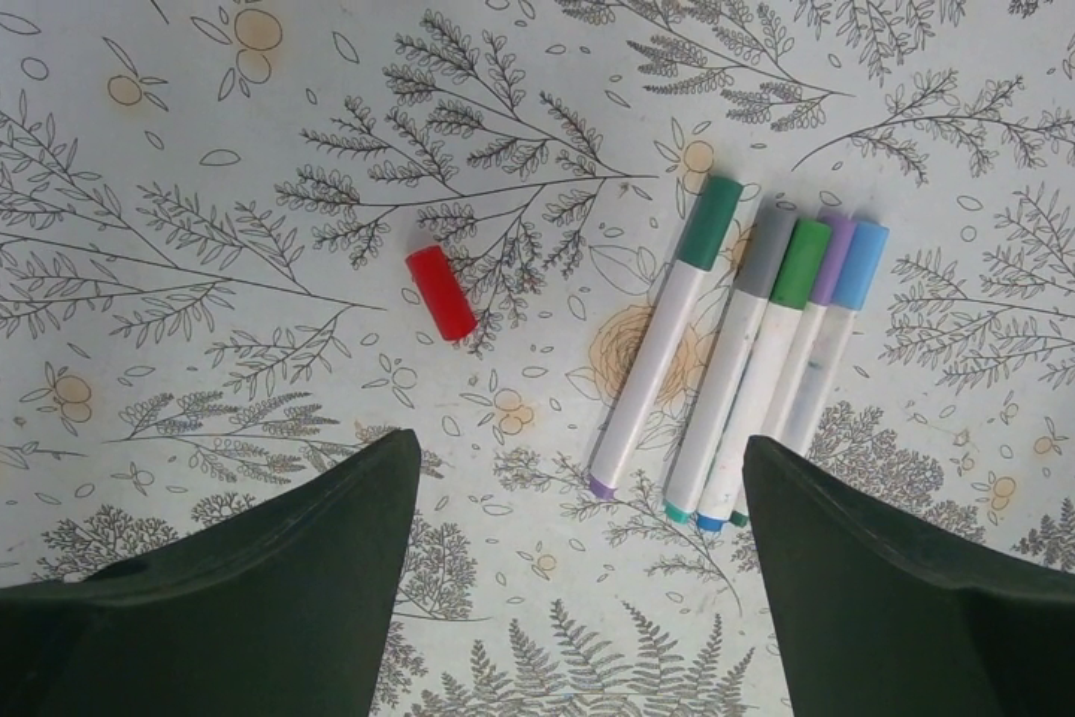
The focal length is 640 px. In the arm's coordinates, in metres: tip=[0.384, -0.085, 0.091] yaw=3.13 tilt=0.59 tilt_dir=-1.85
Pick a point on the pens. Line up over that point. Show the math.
Pens: pixel (766, 344)
Spot straight below the gripper: (546, 346)
Offset right in the picture ≈ 0.077 m
Offset up in the picture ≈ 0.001 m
Picture right, in the arm's axes = (cos(yaw), sin(yaw)) = (cos(3.13), sin(3.13)) = (-1.000, 0.012)
Picture up, in the arm's axes = (-sin(yaw), cos(yaw)) = (-0.012, -1.000)
Move = offset right × picture right + offset up × picture up = 0.077 × (-1.000, 0.012) + 0.001 × (-0.012, -1.000) = (-0.077, 0.000) m
Target = tip + move = (0.384, -0.085) + (-0.077, 0.000) = (0.307, -0.085) m
Length of the move = √((-0.077)² + 0.000²) = 0.077 m
Already lined up (within 0.02 m)? 0.077 ≥ 0.02, so no
